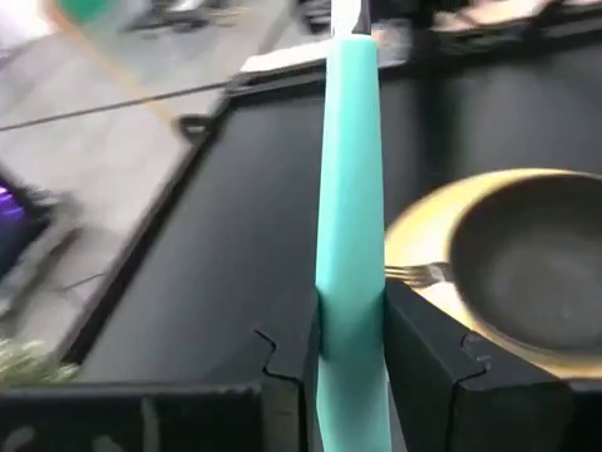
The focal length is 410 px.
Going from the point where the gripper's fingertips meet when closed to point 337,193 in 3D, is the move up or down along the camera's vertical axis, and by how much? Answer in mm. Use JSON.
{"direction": "up", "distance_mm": 28}

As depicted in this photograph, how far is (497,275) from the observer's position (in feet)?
1.055

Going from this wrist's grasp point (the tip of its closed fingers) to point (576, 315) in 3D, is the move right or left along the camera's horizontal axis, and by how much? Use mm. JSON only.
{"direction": "right", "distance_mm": 182}

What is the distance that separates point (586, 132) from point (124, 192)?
7.913ft

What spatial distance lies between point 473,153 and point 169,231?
42.6 cm

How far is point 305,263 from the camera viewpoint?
461 mm

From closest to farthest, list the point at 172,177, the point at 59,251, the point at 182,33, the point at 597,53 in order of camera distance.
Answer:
the point at 597,53 → the point at 172,177 → the point at 59,251 → the point at 182,33

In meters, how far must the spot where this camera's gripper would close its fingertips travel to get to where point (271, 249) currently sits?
0.390

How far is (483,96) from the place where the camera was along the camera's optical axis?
530mm

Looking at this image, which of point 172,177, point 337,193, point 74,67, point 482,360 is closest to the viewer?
point 482,360

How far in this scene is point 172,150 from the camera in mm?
2557

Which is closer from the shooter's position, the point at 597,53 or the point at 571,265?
the point at 571,265

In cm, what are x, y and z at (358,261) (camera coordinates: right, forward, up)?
(1.4, 9.6, -0.8)

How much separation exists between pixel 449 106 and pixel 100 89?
388.3 centimetres

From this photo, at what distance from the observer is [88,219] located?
7.827 feet

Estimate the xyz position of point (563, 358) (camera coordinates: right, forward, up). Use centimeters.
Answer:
(16.0, 23.9, -8.0)

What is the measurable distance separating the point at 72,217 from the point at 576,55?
2443 millimetres

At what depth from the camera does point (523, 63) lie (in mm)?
541

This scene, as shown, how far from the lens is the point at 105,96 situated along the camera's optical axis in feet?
11.630

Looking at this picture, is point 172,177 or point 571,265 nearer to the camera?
point 571,265

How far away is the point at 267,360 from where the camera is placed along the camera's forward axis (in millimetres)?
64

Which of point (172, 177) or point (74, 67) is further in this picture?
point (74, 67)

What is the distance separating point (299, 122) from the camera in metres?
0.658

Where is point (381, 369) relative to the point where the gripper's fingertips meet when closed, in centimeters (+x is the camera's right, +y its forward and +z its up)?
(0.6, -1.3, -1.4)

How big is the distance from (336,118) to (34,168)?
3.772 m

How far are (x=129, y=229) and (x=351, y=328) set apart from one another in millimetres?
2246

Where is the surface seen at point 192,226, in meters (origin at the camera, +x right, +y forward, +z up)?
(-0.155, 0.588, -0.001)
